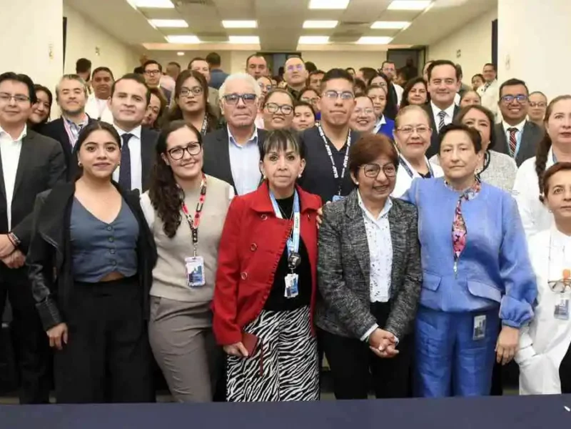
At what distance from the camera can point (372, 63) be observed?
19297 millimetres

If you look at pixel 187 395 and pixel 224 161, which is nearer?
pixel 187 395

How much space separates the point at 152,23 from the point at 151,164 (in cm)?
1192

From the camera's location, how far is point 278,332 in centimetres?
245

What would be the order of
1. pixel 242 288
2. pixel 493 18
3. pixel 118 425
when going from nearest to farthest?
1. pixel 118 425
2. pixel 242 288
3. pixel 493 18

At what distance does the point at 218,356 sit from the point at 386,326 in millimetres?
771

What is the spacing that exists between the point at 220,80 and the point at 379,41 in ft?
37.2

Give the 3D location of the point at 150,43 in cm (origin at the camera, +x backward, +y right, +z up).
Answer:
(-1777, -407, 514)

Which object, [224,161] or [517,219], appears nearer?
[517,219]

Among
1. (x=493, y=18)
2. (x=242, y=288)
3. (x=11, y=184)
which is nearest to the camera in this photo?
(x=242, y=288)

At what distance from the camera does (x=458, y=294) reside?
96.0 inches

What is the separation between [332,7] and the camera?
11.7 meters

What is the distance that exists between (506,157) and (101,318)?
2.38m

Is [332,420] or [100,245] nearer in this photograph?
[332,420]

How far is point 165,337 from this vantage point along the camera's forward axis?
2521mm

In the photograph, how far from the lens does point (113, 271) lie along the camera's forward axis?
248cm

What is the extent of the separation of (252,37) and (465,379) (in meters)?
14.8

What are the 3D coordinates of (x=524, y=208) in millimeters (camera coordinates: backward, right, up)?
(-2918, 1184, 30)

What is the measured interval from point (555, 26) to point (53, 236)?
6597 mm

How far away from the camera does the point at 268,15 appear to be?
40.7ft

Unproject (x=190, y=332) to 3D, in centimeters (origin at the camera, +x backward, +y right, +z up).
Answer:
(-253, -41, -51)

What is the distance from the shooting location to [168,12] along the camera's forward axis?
12.3 metres

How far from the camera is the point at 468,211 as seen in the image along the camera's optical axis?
246 centimetres
